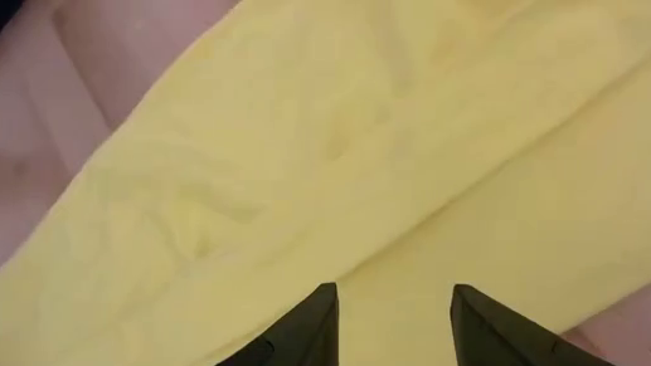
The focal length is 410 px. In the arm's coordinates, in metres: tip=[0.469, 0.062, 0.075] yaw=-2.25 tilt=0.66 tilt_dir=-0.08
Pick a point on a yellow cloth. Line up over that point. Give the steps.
Yellow cloth: at (401, 147)
Spot straight below the gripper: (453, 297)
Error right in the image: about -0.022 m
Error up in the image: about 0.071 m
Image right, in the arm's axes = (cos(yaw), sin(yaw)) = (cos(-2.25), sin(-2.25)) = (-0.628, -0.778)
Image up, in the arm's axes = (-sin(yaw), cos(yaw)) = (0.778, -0.628)
Move = error right * image right + error up * image up = -0.022 * (-0.628, -0.778) + 0.071 * (0.778, -0.628) = (0.069, -0.027) m
New position = tip + move = (0.469, 0.062) + (0.069, -0.027) = (0.538, 0.035) m
Distance to move = sqrt(0.069^2 + (-0.027)^2) = 0.074 m
Lined up before moving (within 0.02 m)? 0.074 >= 0.02, so no
